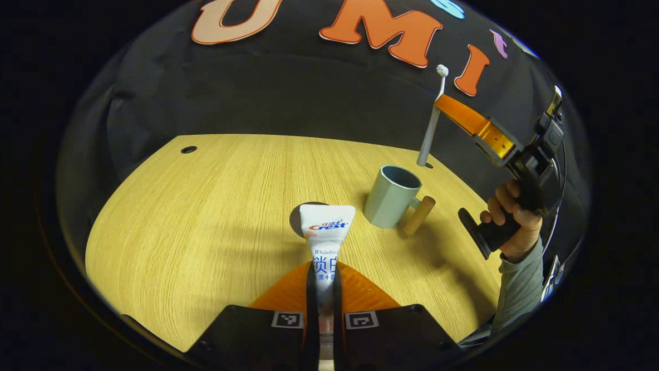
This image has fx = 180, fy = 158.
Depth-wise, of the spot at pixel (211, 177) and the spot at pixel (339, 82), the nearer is the spot at pixel (211, 177).
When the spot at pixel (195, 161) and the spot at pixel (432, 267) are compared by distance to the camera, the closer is the spot at pixel (432, 267).
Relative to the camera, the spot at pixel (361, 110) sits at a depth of 0.66 meters.
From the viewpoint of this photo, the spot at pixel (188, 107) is 0.49 meters away.
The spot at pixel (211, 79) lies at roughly 0.43 meters from the camera.
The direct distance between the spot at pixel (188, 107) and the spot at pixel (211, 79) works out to 0.18 meters.
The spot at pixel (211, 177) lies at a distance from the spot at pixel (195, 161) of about 0.14 meters.
